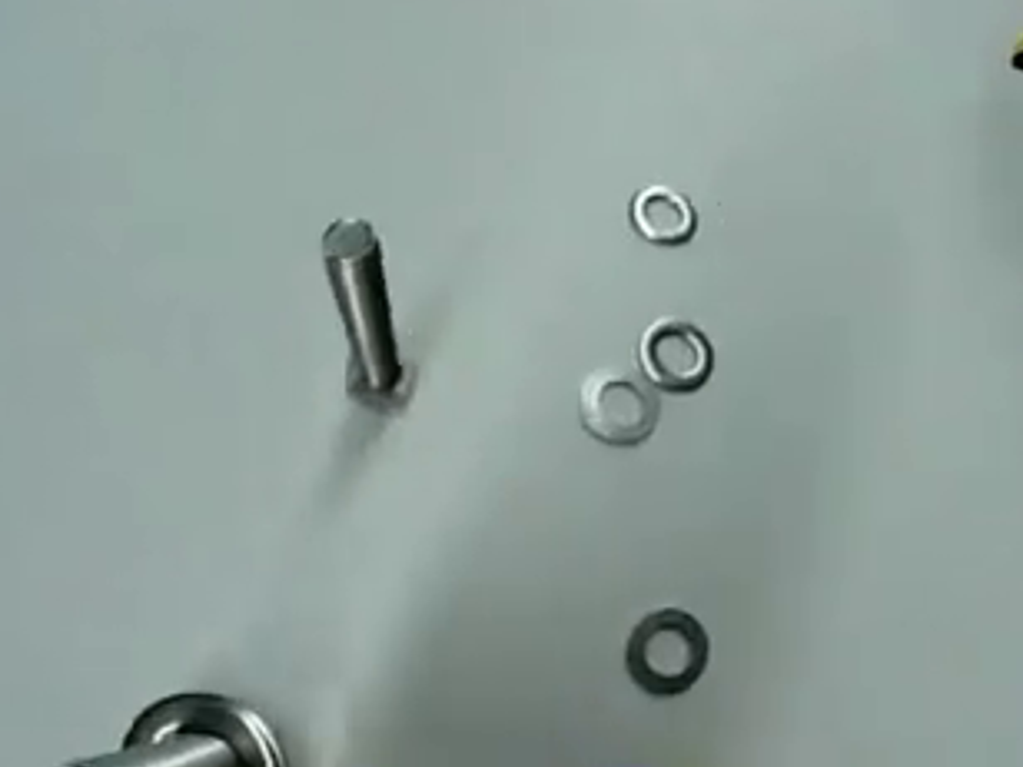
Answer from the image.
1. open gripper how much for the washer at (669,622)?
20 mm
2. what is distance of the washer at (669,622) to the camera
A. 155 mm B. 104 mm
A
